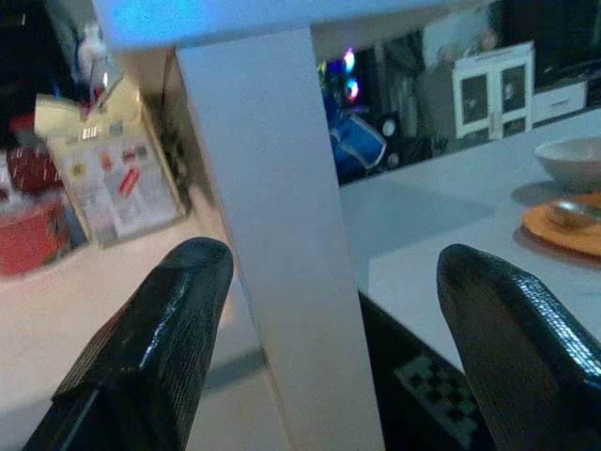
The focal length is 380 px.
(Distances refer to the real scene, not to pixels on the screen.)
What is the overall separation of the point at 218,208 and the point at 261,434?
22.4 centimetres

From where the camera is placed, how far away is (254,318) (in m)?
0.319

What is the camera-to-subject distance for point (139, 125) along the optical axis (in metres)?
0.550

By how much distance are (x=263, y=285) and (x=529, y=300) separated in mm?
258

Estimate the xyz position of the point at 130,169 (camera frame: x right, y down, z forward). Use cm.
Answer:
(-25.7, -8.1, 56.0)

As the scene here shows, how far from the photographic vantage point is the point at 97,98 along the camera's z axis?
0.585 metres

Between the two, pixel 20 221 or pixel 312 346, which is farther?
pixel 20 221

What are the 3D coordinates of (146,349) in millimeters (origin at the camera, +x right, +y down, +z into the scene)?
(-25, 20, 61)

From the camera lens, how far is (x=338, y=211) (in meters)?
0.319

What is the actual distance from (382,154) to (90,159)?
0.750 meters

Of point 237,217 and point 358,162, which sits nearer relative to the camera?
point 237,217

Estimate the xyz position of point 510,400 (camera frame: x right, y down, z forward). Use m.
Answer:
(0.038, 0.032, 0.071)

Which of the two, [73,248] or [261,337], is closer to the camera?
[261,337]

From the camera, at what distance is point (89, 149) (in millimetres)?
537

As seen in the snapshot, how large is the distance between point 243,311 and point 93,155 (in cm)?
37.8

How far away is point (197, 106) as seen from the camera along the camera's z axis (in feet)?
0.859

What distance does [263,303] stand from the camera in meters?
0.318

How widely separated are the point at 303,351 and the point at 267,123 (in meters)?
0.201

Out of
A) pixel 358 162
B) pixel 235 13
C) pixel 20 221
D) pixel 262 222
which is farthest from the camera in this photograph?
pixel 358 162

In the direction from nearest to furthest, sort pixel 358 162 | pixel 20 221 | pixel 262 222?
pixel 262 222, pixel 20 221, pixel 358 162

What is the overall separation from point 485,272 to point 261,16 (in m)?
0.242

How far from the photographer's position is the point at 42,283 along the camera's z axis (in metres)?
0.489

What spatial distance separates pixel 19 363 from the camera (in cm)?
31.5
